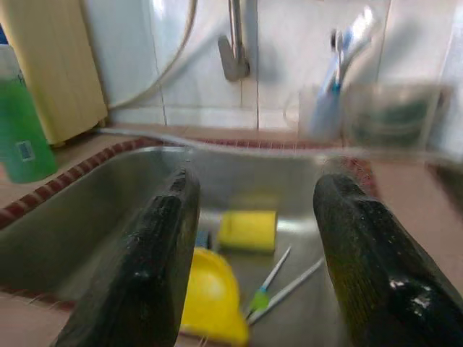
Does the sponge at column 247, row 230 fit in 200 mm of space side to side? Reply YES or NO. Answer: YES
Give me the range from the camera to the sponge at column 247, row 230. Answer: That's 479 mm.
